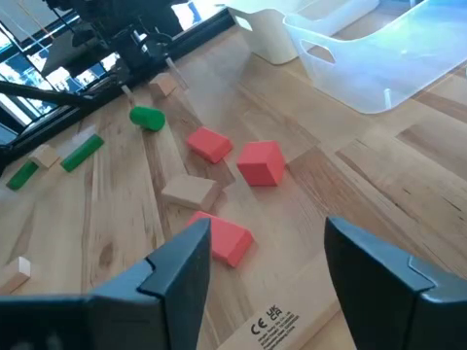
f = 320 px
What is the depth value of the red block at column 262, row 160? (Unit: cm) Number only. 27.5
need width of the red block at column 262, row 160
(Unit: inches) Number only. 1.7
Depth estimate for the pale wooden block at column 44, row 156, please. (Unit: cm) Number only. 54.8
